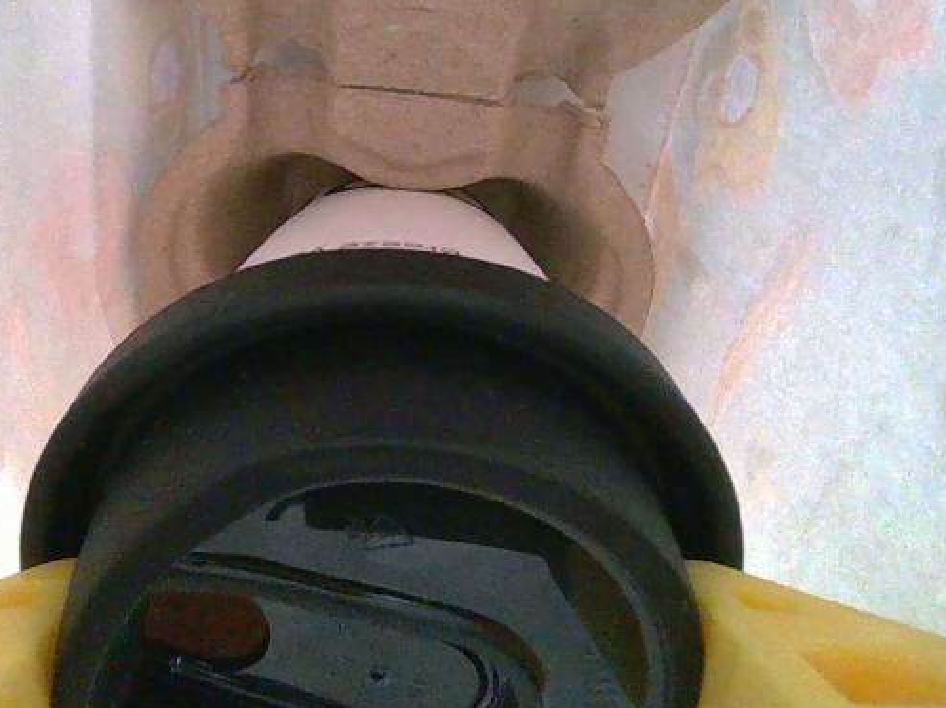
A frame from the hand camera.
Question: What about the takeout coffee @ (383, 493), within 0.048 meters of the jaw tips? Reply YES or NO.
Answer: YES

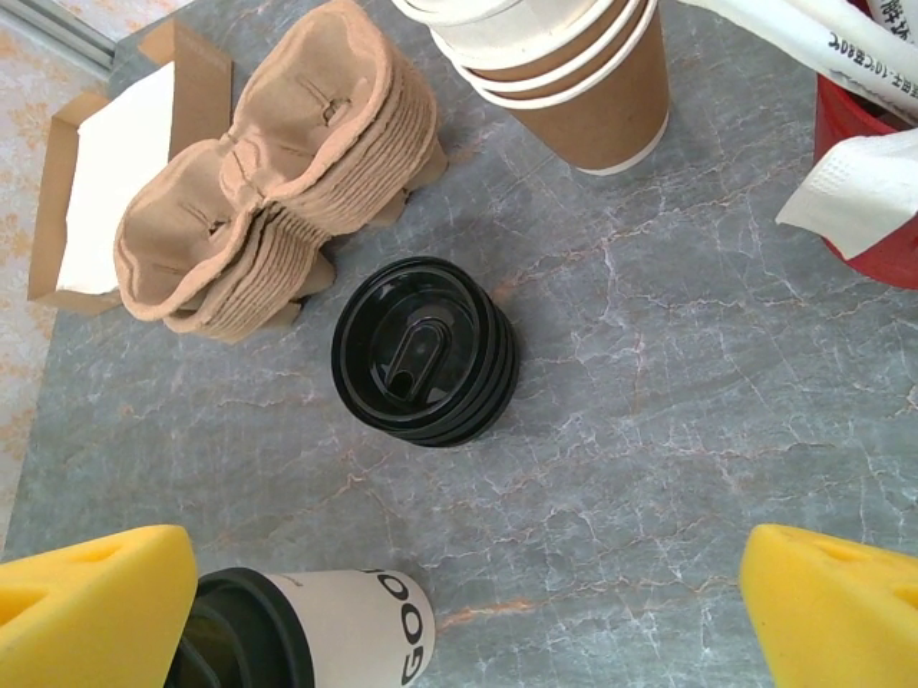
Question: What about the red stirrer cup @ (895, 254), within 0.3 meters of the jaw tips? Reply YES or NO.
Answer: YES

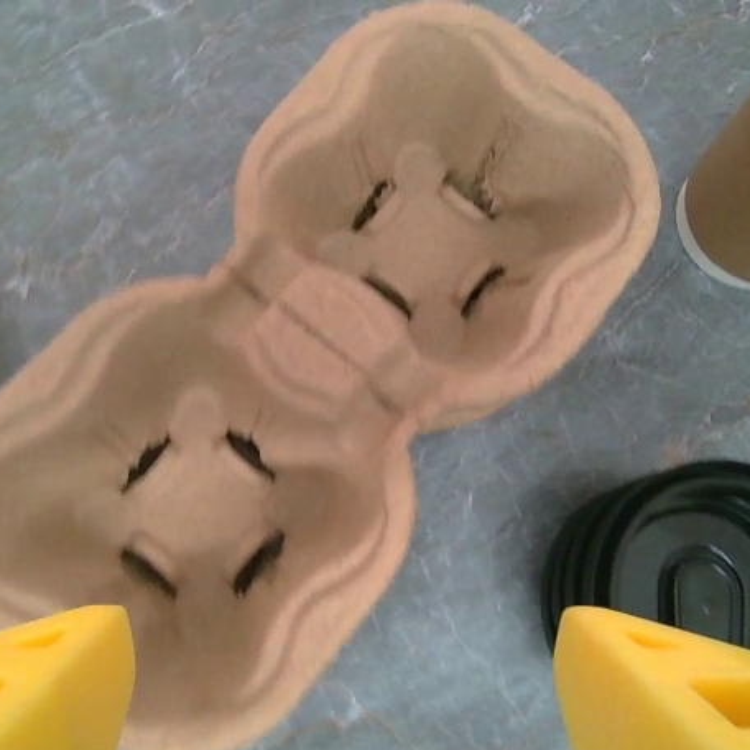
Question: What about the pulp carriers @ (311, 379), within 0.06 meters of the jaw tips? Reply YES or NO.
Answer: NO

